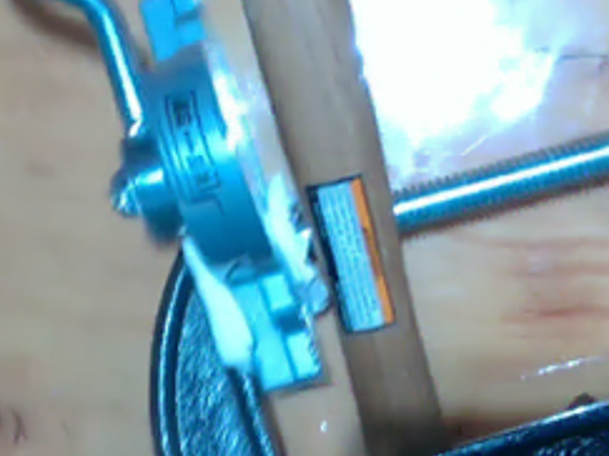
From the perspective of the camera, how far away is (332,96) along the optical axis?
35.2 centimetres

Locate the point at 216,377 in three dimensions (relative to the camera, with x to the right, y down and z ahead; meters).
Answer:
(-0.030, 0.051, 0.386)

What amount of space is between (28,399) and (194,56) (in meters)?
0.170

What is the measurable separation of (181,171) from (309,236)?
5.8cm

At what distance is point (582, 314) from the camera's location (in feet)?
1.378

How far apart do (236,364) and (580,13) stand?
0.589 ft

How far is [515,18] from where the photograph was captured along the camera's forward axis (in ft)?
1.385

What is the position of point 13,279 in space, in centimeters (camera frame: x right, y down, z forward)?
(-11.4, 2.0, 44.1)

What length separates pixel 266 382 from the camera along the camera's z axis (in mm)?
378

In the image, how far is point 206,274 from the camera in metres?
0.367

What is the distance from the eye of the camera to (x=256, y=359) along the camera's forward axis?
37.5 cm

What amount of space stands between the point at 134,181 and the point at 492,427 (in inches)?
6.64

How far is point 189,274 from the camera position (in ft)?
1.278

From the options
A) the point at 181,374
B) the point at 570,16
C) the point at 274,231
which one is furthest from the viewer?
the point at 570,16

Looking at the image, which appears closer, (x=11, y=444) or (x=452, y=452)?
(x=452, y=452)

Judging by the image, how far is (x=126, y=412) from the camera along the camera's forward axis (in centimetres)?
43.7

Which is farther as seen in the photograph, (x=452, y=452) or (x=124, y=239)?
(x=124, y=239)

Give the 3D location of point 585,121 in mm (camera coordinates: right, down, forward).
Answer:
(102, -39, 420)

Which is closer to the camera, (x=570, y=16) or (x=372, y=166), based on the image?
(x=372, y=166)

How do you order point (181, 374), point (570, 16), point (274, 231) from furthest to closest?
point (570, 16) → point (181, 374) → point (274, 231)

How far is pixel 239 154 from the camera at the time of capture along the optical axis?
0.330 metres

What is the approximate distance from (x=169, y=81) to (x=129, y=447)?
164 mm

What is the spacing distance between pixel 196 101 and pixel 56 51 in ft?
0.411
